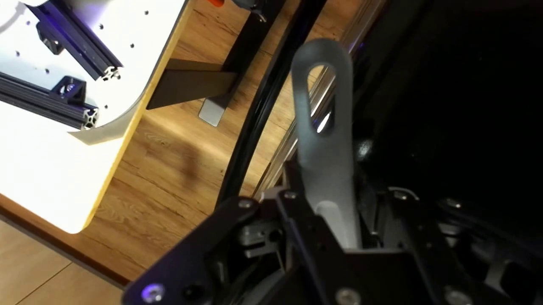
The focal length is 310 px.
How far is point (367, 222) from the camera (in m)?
0.15
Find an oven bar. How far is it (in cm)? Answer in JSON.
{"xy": [258, 118], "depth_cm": 33.5}
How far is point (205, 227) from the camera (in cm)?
10.5
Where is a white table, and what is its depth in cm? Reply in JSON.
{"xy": [46, 169], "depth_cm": 41.4}
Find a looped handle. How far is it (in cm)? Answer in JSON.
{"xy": [325, 156], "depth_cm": 16.8}
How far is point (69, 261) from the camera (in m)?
1.38
